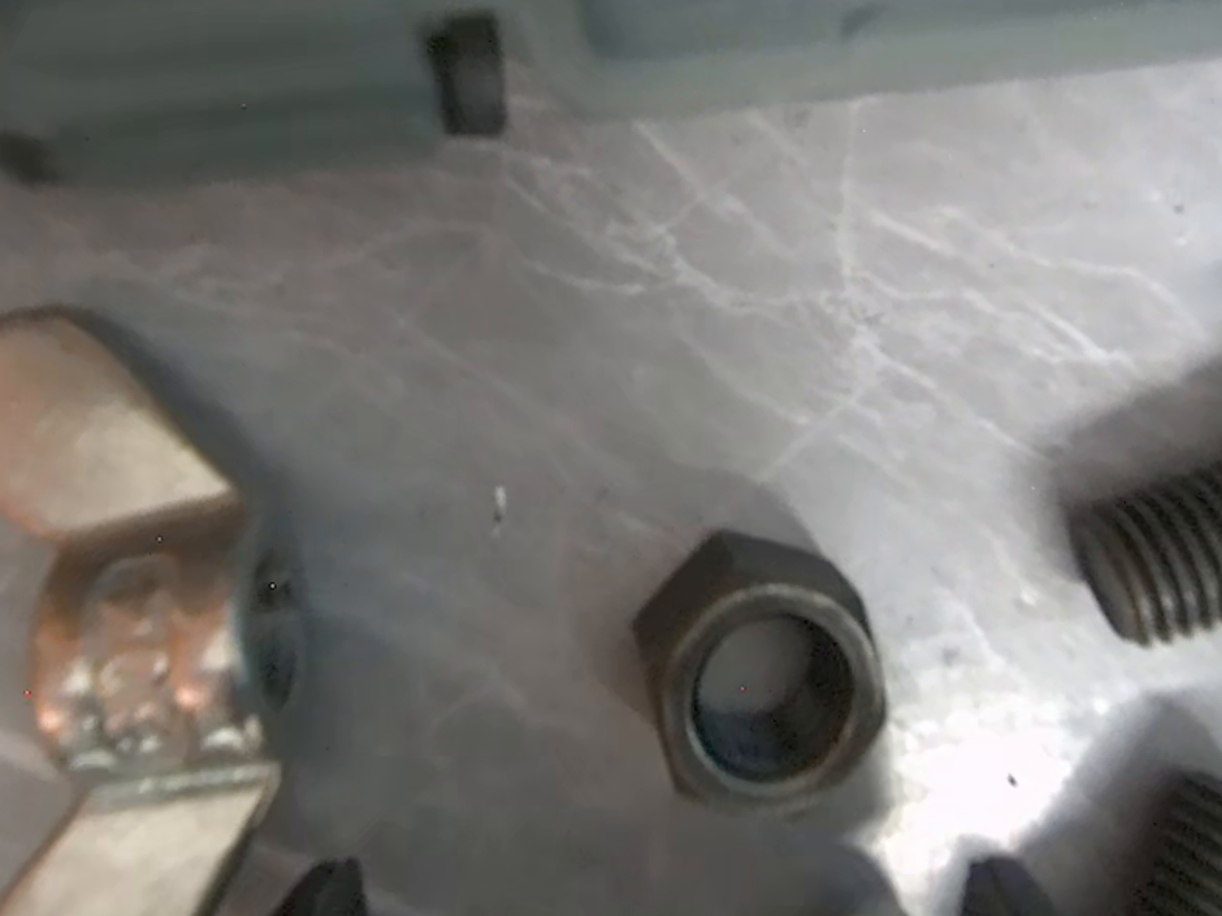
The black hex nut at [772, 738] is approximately 2.0 cm in width.
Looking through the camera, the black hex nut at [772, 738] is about 9.9 cm away.
